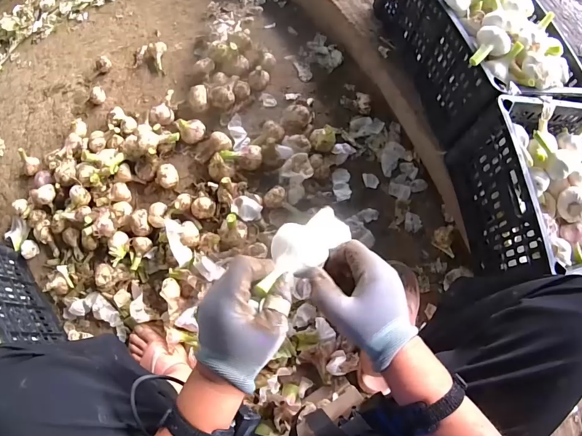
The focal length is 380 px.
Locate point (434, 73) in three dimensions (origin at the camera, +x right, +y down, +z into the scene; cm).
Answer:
(28.7, -30.3, 69.3)

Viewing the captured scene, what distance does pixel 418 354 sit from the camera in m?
0.336

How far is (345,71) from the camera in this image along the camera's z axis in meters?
0.895

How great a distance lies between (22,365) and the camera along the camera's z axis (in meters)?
0.297

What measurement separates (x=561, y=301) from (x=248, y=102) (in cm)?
72.2

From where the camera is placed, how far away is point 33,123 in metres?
0.812

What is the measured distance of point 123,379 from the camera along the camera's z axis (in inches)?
15.45

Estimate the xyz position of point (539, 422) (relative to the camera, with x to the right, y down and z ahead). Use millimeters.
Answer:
(279, 215, 305)

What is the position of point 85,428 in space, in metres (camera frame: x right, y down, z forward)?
(-0.218, 0.210, 0.305)

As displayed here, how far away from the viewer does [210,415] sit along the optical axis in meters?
0.306

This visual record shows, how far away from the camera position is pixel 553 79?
0.511m

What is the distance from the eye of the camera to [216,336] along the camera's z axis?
12.69 inches

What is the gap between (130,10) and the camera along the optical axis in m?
0.953
